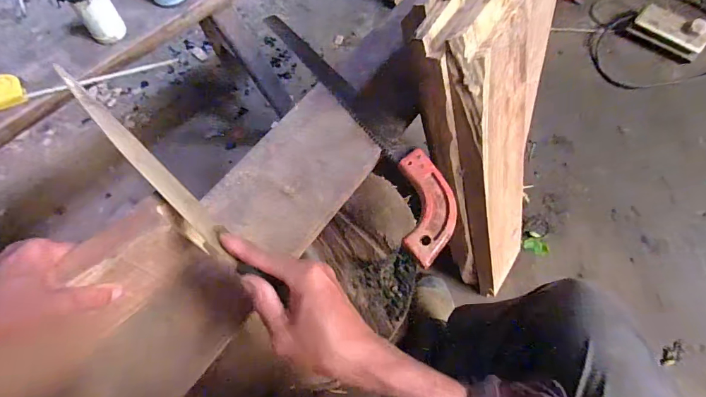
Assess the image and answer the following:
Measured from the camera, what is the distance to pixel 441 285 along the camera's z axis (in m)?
0.90

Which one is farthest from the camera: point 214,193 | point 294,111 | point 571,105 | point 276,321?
point 571,105

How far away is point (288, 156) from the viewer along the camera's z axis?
1.762 ft

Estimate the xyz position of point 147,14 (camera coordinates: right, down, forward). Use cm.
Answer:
(-37.2, -33.4, 69.2)

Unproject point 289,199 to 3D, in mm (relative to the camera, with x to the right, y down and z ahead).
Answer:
(-82, 2, 507)

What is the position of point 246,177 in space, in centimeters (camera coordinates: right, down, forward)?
(-14.4, -2.8, 52.3)

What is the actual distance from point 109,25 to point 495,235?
2.455ft

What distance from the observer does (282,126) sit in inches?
22.15

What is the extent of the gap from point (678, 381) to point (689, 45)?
964 millimetres

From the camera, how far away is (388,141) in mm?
547

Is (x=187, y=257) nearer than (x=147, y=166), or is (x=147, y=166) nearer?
(x=147, y=166)

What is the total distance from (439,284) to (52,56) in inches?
33.97

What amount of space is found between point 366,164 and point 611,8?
1216 millimetres

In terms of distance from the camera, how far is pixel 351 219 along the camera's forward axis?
1.988 feet

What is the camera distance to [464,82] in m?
0.45

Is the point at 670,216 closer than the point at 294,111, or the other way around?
the point at 294,111

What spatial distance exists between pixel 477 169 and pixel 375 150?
0.499 ft

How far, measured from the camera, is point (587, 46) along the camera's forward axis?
1337 mm

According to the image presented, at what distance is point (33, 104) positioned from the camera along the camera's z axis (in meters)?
0.59

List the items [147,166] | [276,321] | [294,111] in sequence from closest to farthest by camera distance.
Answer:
[276,321] → [147,166] → [294,111]

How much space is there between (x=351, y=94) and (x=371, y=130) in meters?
0.07

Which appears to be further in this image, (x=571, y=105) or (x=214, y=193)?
(x=571, y=105)

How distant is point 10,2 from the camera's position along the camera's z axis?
141.0 centimetres
